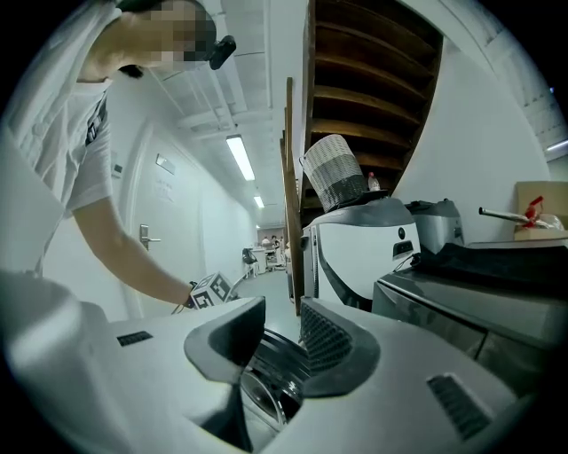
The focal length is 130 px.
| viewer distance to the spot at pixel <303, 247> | 96.9 cm. |
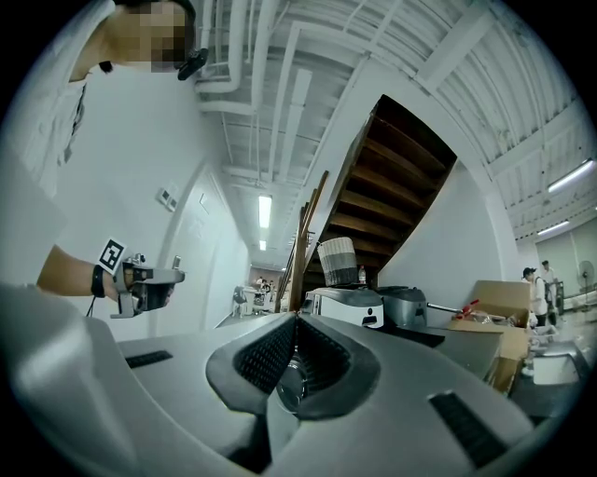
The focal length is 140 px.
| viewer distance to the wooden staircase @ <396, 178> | 128.7 cm. |
